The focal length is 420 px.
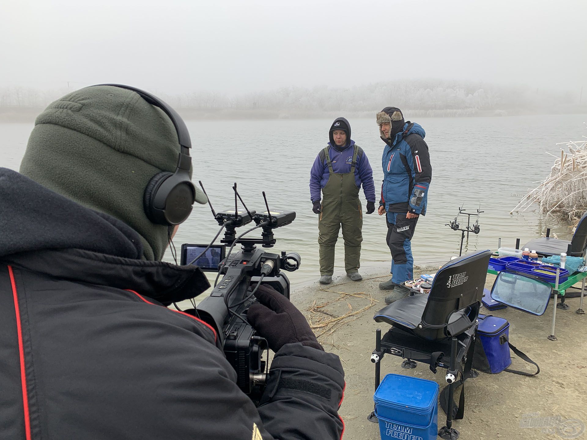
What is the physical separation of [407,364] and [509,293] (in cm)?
140

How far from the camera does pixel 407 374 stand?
327 cm

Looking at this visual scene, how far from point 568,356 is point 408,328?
163 centimetres

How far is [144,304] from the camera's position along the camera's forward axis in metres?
0.77

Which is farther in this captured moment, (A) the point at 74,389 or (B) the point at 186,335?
(B) the point at 186,335

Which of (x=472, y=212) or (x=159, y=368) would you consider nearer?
(x=159, y=368)

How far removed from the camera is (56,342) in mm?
651

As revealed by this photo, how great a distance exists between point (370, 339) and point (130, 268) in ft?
11.4

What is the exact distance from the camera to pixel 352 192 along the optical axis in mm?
5570

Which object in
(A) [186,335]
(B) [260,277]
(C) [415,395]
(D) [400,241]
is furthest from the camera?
(D) [400,241]

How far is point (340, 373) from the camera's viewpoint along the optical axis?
1.16 meters

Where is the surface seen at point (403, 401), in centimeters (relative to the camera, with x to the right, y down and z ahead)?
(61, 101, 234)

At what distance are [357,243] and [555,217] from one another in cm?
764

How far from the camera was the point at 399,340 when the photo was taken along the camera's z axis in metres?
2.89

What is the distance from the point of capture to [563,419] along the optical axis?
8.63 ft

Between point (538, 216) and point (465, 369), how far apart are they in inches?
423

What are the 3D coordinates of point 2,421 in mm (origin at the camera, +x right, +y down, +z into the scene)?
(-423, 293, 613)

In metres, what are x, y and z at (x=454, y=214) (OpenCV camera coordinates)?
(4.76, -0.17, 12.45)

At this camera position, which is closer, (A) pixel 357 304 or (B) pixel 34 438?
(B) pixel 34 438

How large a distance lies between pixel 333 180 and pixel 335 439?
4671mm

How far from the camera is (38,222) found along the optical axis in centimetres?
69

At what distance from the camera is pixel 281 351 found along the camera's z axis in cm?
117

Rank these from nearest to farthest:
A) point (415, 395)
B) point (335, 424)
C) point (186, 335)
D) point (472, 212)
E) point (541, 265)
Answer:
point (186, 335)
point (335, 424)
point (415, 395)
point (541, 265)
point (472, 212)
